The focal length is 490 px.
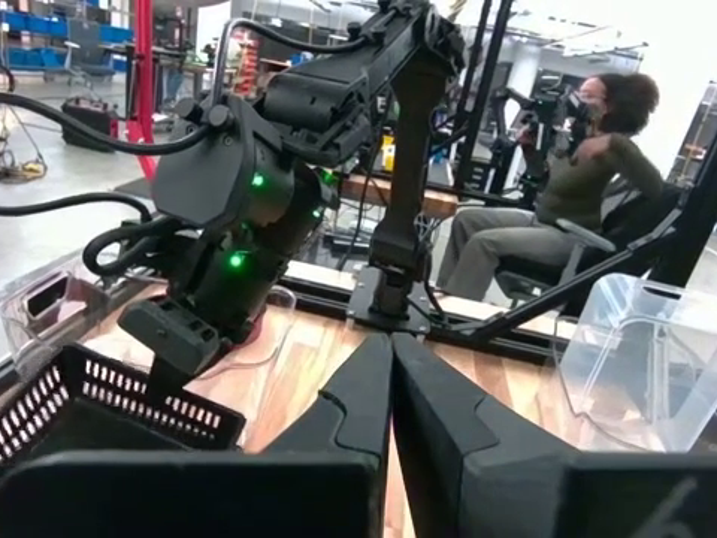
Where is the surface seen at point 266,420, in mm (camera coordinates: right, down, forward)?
(-101, 166, 526)

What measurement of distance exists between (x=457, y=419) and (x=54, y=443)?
1.491 feet

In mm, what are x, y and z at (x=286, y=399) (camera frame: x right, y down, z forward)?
(-85, 154, 567)

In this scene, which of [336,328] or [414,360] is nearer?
[414,360]

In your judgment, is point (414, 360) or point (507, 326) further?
point (507, 326)

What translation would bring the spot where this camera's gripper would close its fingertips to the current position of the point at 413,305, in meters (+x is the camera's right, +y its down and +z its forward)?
(0.075, 0.037, 0.643)

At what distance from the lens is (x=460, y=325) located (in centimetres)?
75.7

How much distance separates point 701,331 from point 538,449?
0.51 metres

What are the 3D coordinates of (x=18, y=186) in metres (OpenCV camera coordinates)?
(-2.532, -0.617, 3.541)

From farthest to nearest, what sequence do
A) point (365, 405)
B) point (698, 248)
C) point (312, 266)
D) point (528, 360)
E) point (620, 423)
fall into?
1. point (312, 266)
2. point (528, 360)
3. point (698, 248)
4. point (620, 423)
5. point (365, 405)

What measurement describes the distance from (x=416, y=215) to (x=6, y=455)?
1.746 ft

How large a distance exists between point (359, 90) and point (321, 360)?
39.9 cm

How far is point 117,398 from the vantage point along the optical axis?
0.44 meters

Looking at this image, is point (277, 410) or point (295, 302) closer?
point (277, 410)

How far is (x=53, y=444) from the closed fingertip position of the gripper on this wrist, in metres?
0.42

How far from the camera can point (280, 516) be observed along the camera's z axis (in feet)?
0.11

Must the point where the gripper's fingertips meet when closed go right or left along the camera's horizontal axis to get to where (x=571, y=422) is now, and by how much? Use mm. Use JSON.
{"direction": "right", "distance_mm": 222}

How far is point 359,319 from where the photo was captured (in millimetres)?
741

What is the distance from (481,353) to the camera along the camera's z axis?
74.0 cm

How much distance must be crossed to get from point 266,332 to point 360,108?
1.386 ft

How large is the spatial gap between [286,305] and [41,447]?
16.09 inches

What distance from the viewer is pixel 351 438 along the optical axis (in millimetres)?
61

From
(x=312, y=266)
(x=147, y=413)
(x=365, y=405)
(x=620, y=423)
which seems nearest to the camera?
(x=365, y=405)

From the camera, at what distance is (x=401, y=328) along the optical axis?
73.2cm

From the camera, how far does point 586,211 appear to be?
1748 millimetres

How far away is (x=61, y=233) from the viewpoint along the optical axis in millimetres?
2960

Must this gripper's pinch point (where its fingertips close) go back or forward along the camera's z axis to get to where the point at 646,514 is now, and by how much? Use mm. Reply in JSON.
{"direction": "back", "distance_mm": 74}
